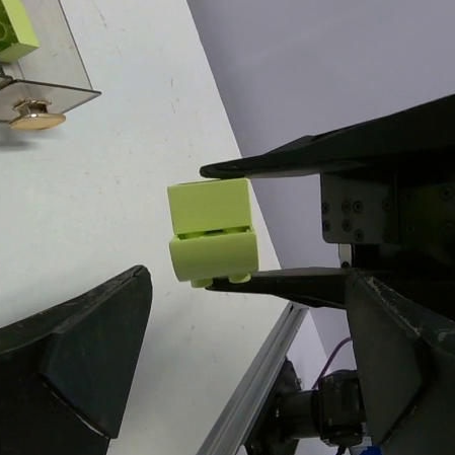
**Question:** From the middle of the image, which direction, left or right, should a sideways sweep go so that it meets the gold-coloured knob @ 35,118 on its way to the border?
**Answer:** left

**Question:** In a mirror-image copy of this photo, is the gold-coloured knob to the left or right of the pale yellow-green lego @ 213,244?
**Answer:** right

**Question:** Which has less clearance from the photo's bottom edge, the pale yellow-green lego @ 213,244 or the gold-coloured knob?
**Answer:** the pale yellow-green lego

